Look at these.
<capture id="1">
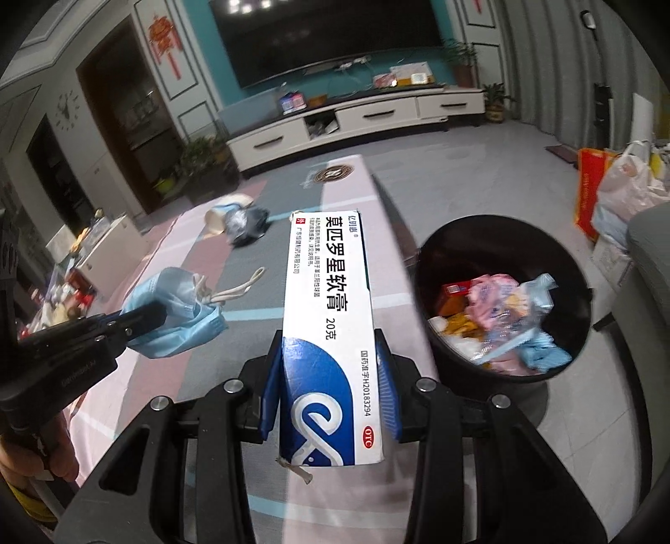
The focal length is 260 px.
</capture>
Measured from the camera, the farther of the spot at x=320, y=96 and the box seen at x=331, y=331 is the spot at x=320, y=96.
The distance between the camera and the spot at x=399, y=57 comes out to 4.8 feet.
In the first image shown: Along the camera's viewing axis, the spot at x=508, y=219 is 0.9 feet out.
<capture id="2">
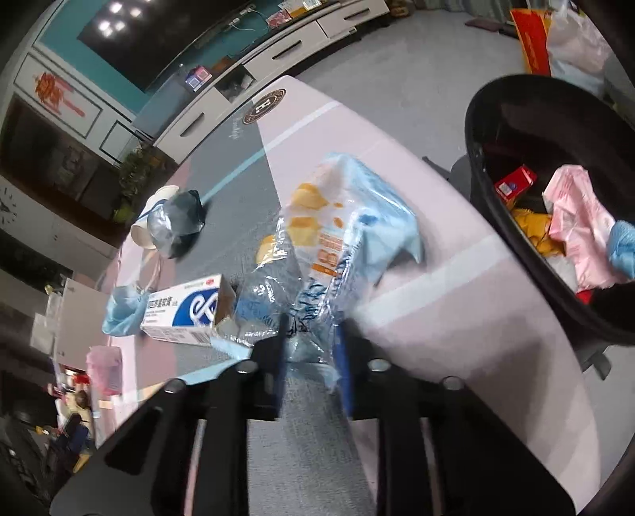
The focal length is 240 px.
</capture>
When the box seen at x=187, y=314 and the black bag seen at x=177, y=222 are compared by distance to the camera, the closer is the box.
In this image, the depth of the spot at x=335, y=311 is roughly 0.4 feet.
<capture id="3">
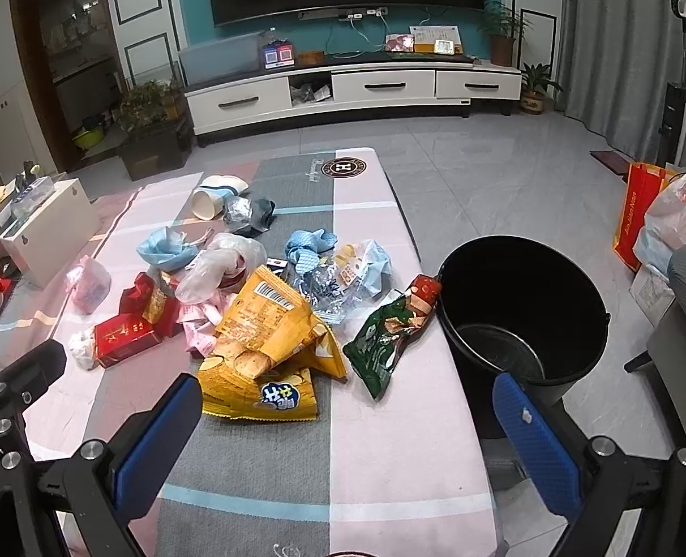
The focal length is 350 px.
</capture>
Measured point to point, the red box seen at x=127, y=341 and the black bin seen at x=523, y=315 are 1.8 feet apart.
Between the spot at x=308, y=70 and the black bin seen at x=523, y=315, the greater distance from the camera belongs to the spot at x=308, y=70.
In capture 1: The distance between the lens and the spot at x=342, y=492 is 0.5 feet.
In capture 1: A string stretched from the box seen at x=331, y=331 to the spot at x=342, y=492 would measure 0.5 feet.
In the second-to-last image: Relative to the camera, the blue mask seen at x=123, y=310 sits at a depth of 0.7 feet.
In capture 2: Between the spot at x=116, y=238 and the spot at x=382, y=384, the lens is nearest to the spot at x=382, y=384.
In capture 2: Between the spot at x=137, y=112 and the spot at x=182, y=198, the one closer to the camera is the spot at x=182, y=198.
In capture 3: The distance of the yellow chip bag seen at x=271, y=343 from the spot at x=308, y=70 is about 5.9 feet.
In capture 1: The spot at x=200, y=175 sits 5.6 feet from the camera.
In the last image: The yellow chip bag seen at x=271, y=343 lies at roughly 0.9 feet from the camera.
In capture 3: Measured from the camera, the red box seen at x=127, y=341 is 1.1 feet away.
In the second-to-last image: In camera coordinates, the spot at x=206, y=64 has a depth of 4.1 feet.
